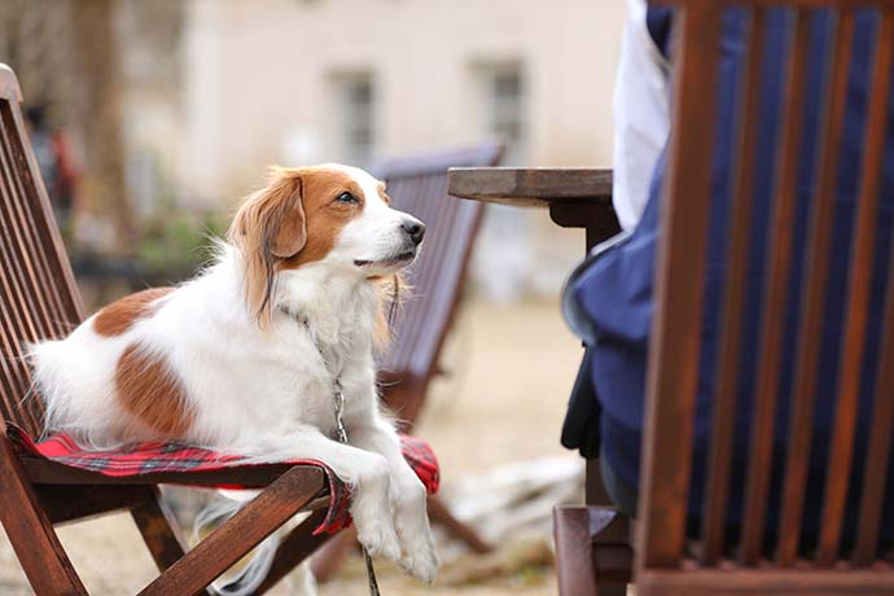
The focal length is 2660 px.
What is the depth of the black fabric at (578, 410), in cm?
357.3
